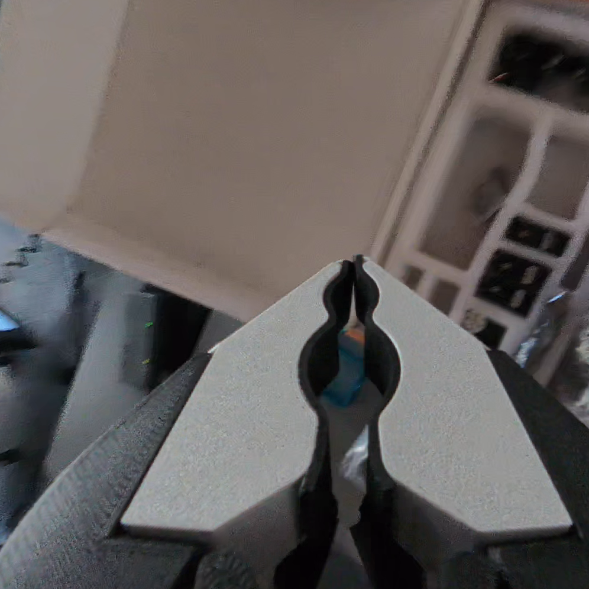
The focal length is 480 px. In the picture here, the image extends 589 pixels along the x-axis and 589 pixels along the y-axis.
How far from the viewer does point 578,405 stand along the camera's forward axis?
1.095 feet

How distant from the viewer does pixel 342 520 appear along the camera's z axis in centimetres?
53.7

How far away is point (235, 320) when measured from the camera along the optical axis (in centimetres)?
61.4

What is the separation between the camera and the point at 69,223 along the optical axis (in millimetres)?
452

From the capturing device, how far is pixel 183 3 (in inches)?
16.97

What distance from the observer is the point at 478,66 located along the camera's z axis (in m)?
0.40

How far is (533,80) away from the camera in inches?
15.34

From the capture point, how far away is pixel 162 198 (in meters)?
0.46
